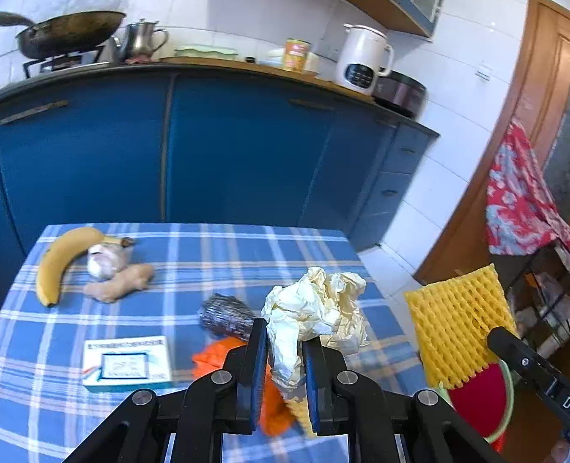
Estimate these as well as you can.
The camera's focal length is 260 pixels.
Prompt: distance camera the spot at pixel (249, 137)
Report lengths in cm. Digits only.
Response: 61

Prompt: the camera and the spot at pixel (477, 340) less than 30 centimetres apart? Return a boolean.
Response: true

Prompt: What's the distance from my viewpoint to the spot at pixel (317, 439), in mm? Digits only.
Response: 183

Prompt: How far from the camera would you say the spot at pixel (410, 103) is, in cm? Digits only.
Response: 108

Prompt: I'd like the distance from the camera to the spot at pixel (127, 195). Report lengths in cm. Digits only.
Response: 50

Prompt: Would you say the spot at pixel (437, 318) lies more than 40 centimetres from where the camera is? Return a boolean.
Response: false

